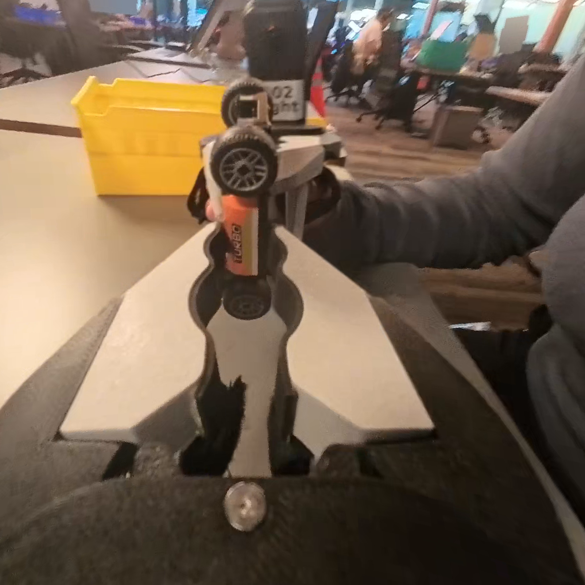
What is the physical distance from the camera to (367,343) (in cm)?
8.6

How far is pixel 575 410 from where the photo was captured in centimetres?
30.8

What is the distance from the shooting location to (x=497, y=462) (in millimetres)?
67

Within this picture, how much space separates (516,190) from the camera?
35.2cm

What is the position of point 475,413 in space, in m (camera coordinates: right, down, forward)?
(0.033, 0.022, 0.074)

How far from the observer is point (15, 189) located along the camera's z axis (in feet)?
1.196

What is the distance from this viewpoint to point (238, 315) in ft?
0.474

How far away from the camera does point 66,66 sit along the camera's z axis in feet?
10.051

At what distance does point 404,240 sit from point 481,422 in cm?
30.0

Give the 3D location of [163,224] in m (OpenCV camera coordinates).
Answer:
(-0.140, -0.074, 0.359)

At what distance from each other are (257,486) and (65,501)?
0.092ft

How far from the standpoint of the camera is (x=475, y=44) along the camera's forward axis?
404.4cm

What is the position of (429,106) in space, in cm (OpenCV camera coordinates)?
(181.6, -257.7, 492.5)

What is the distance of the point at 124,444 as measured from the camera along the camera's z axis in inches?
2.41
